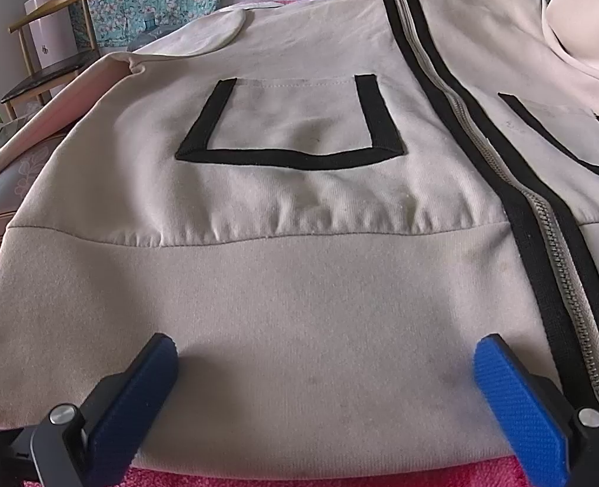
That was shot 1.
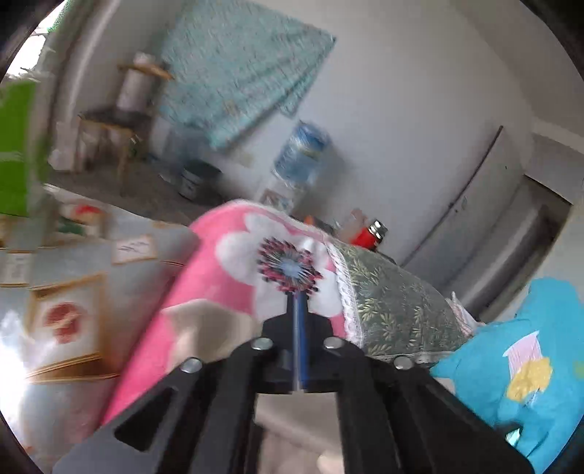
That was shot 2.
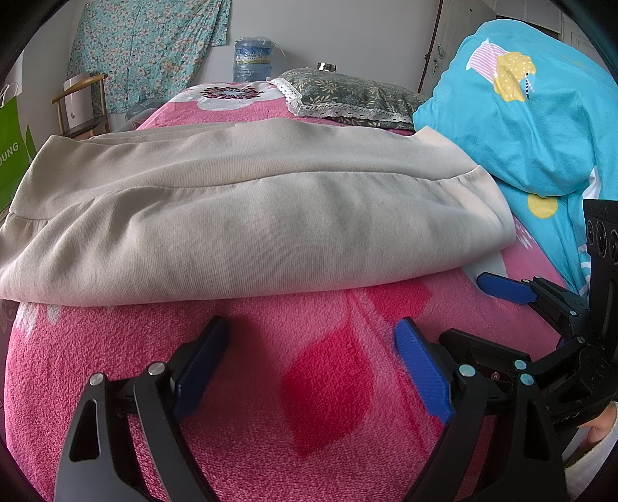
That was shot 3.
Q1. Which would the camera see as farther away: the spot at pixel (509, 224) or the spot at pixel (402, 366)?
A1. spot at pixel (509, 224)

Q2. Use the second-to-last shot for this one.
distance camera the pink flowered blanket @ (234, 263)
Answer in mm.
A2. 313

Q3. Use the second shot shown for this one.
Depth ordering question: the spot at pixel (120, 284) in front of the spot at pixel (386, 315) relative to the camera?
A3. yes

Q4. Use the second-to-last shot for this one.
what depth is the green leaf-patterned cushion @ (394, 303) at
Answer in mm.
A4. 386

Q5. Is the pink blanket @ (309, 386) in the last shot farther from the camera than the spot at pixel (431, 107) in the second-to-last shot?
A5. no

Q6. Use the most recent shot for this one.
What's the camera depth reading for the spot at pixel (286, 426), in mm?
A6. 81

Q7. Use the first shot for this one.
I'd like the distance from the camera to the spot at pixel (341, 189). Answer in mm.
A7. 169

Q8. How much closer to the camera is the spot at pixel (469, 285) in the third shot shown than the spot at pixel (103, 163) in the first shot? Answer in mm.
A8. 38

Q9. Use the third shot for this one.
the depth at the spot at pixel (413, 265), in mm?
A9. 119

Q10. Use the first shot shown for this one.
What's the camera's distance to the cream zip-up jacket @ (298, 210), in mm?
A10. 161

